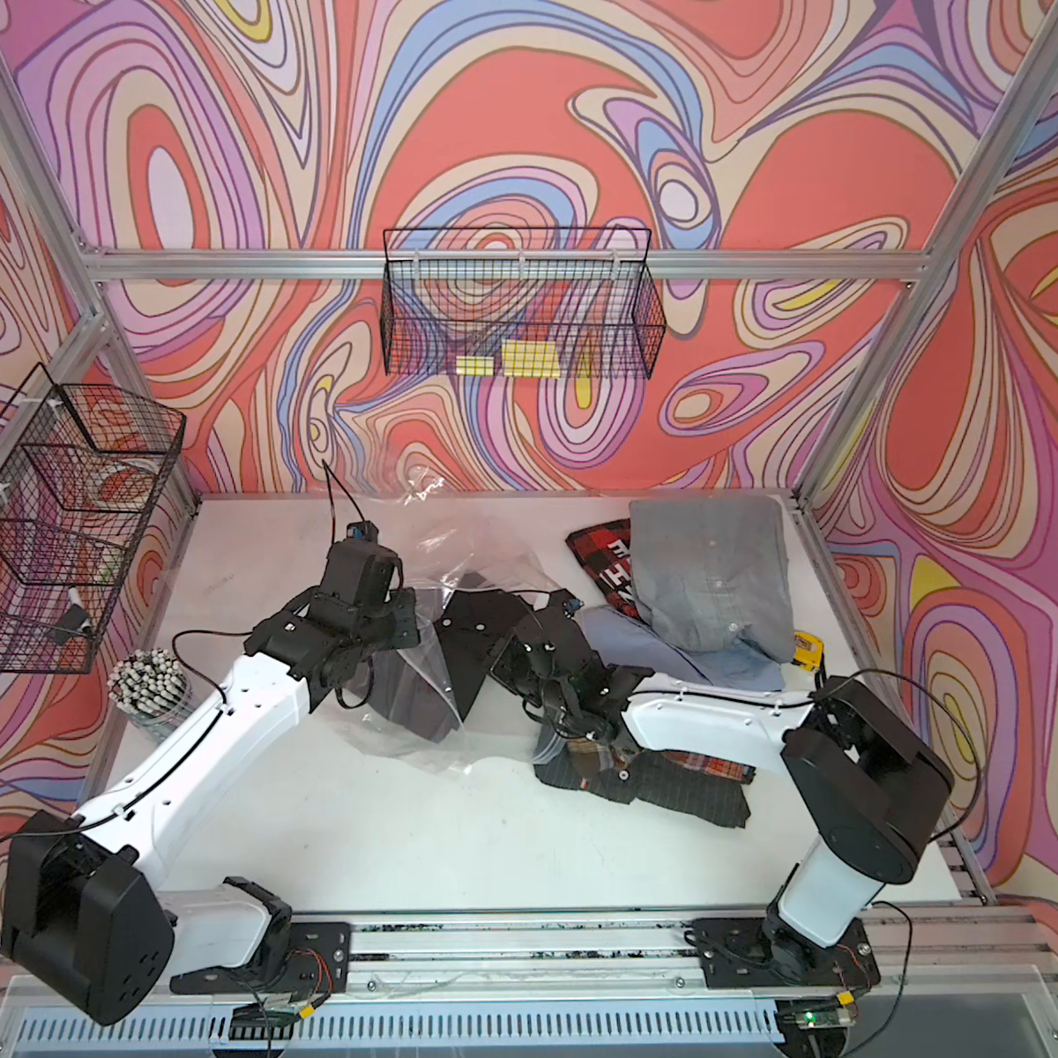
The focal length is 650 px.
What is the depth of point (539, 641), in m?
0.671
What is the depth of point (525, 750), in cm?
91.3
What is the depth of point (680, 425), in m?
1.159
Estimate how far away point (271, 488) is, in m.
1.259
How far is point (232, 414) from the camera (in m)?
1.131
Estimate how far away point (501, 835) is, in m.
0.847
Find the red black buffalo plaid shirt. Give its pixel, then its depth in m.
(605, 552), 1.088 m
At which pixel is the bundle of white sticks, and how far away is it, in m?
(152, 681), 0.769 m
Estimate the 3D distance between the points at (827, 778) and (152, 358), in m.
1.070
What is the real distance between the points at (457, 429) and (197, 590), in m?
0.527
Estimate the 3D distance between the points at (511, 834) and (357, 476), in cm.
70.0
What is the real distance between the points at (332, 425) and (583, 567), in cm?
50.9
